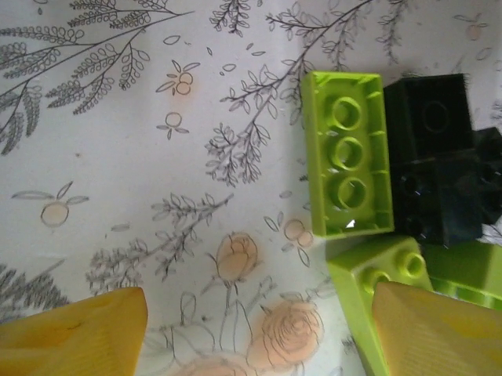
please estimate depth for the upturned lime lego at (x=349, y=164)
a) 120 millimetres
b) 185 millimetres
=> a
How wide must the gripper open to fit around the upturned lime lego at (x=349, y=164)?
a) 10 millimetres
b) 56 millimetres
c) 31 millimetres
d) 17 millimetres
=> c
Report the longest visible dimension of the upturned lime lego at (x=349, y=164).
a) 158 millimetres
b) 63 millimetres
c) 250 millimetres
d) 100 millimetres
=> b
